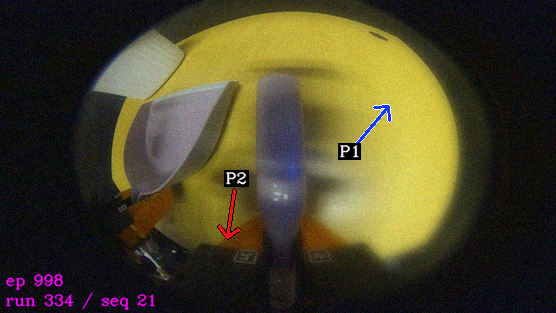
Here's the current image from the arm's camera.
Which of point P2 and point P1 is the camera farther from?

point P1

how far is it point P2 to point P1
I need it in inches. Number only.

8.5

